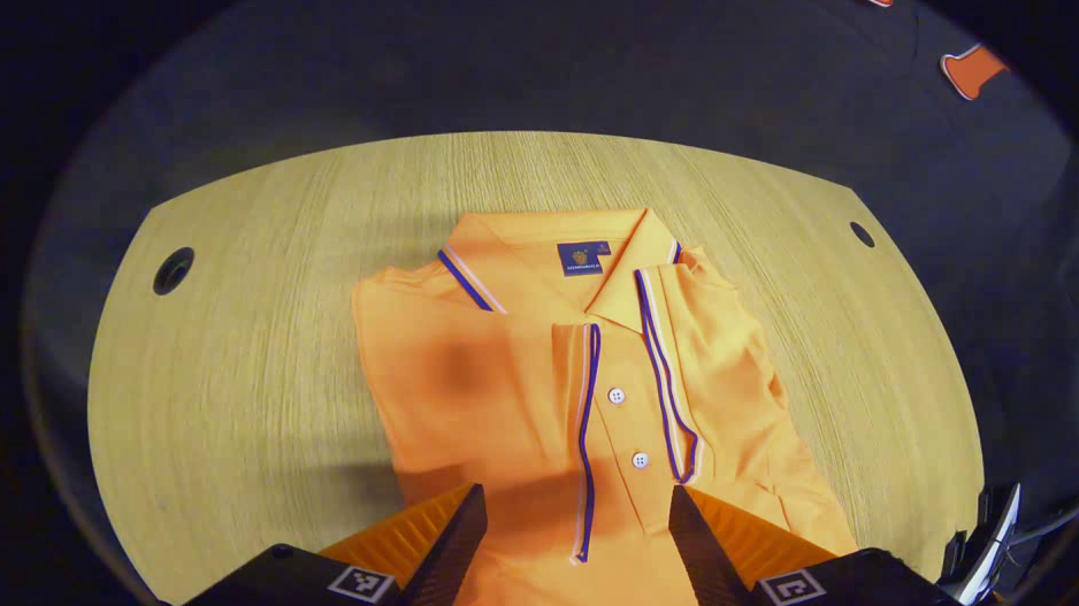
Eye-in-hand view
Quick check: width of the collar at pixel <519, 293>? Around 13.6 centimetres, I'd say.
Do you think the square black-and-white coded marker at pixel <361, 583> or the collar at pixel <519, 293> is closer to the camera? Should be the square black-and-white coded marker.
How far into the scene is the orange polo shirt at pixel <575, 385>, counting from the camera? 21.5 centimetres, roughly.
